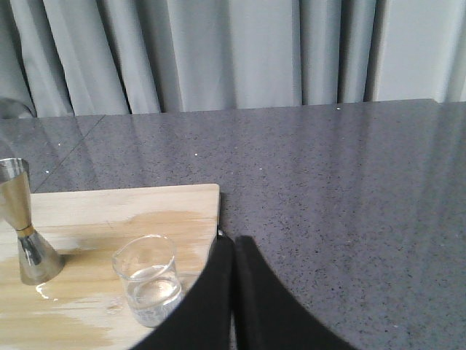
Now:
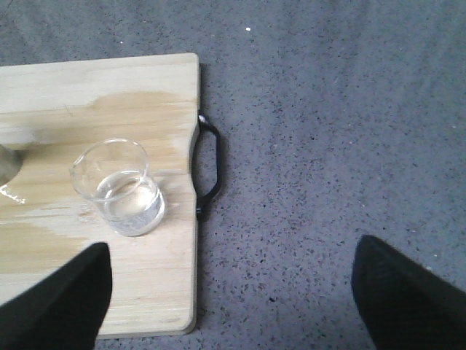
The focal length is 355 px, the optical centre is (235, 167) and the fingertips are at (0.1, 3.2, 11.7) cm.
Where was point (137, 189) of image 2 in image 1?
[163, 283]
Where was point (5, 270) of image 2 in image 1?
out of view
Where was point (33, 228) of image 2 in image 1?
[65, 318]
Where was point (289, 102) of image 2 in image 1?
[295, 222]
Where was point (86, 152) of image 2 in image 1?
[127, 245]
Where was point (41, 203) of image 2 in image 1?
[76, 298]
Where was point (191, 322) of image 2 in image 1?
out of view
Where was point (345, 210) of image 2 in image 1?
[348, 313]
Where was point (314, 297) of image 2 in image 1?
out of view
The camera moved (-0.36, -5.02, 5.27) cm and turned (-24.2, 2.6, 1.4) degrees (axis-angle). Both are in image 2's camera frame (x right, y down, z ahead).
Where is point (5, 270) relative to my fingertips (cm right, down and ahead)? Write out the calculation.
Same point in image 1: out of view, so can't triangulate
Estimated depth ≈ 25.7 cm
Right of the camera ≈ -16.5 cm
Down from the camera ≈ 7.4 cm
From the fingertips = (right, down, depth) − fingertips = (-16.5, 7.4, 25.7) − (0.1, 3.2, 11.7) = (-16.6, 4.2, 14.0) cm
Between the fingers? no
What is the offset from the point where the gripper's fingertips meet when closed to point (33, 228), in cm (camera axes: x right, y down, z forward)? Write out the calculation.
Same point in image 1: (65, 318)
Lens distortion: small
Without the rotation = (65, 318) rotated by (24.2, -2.6, -1.4) degrees = (62, 165)
Shift in y = 165 − 228 = -63 px
Pixels from centre = 165 − 167 = -2 px
Depth = (focal length × move down − pixels from centre × move ahead) ÷ shift = (355 × (-5.02) − (-2) × 5.27) ÷ (-63) = (-1782.1 − (-10.54)) ÷ (-63) = -1771.56 ÷ (-63) = 28.1 cm
Right of the camera ≈ -15.8 cm
Down from the camera ≈ 4.8 cm
From the fingertips = (right, down, depth) − fingertips = (-15.8, 4.8, 28.1) − (0.1, 3.2, 11.7) = (-15.9, 1.6, 16.4) cm
Between the fingers? no
